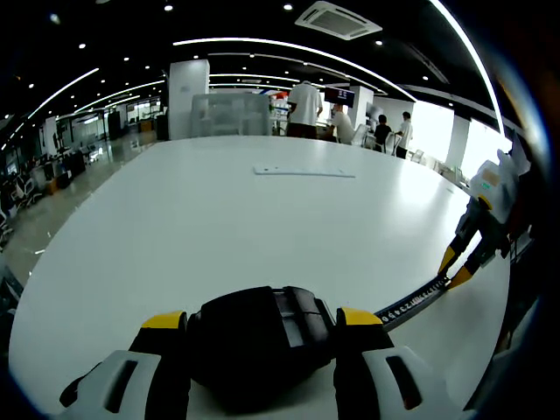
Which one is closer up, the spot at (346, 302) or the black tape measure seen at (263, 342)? black tape measure seen at (263, 342)
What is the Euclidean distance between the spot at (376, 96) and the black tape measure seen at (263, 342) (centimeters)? 771.5
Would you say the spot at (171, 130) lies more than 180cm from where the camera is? Yes.
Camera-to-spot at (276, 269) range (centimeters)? 19.7
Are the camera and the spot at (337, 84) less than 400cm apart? No.
